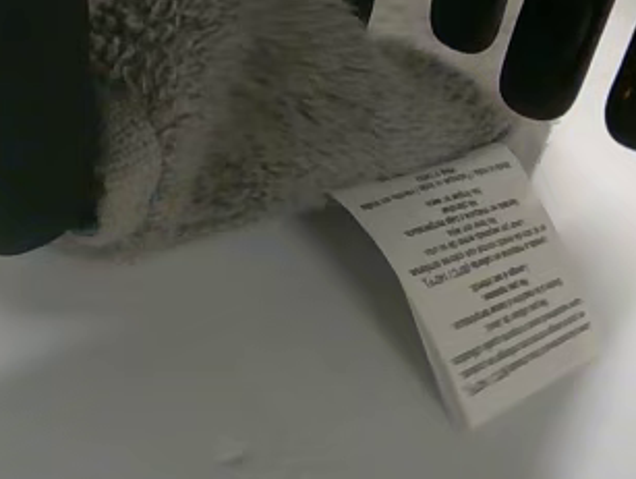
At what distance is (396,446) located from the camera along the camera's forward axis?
207mm

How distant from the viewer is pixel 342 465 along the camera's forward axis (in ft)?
0.653

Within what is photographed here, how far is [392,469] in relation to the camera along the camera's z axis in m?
0.203

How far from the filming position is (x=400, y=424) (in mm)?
212

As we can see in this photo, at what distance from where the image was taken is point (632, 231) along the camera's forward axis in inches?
11.93

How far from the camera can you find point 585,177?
1.043ft

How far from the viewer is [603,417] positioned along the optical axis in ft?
0.774
